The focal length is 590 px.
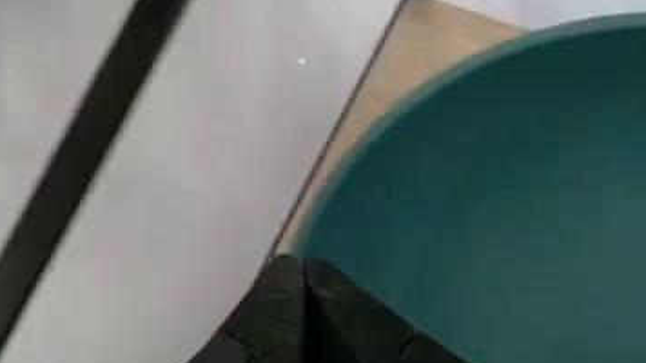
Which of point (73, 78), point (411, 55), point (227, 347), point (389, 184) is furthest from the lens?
point (73, 78)

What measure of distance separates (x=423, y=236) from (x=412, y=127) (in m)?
0.03

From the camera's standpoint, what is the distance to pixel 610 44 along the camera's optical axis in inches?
5.52

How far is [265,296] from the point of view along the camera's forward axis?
0.09 m

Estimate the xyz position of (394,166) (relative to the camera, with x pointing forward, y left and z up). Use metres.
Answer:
(0.149, -0.017, 0.004)

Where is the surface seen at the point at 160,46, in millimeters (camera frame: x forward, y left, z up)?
(325, 92, 77)

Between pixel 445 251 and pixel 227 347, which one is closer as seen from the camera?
pixel 227 347

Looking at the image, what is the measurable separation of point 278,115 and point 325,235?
6.43 inches

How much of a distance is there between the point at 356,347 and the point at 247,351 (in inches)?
0.51

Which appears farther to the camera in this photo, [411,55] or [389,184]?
[411,55]

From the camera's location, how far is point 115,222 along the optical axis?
307 mm

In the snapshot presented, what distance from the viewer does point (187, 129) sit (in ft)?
1.01

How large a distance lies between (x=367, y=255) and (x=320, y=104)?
0.503 feet

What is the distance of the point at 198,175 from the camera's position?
0.30 meters

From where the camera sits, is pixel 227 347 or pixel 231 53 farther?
pixel 231 53

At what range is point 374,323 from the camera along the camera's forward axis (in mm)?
77

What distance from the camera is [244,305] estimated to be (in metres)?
0.08

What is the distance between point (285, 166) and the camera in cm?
29.2

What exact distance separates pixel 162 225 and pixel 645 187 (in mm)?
218

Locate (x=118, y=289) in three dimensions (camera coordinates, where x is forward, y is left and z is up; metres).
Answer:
(0.298, 0.107, -0.057)

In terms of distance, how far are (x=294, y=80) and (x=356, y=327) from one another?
236mm

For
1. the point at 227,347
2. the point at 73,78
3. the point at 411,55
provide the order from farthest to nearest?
the point at 73,78
the point at 411,55
the point at 227,347

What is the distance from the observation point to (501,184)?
16.0cm
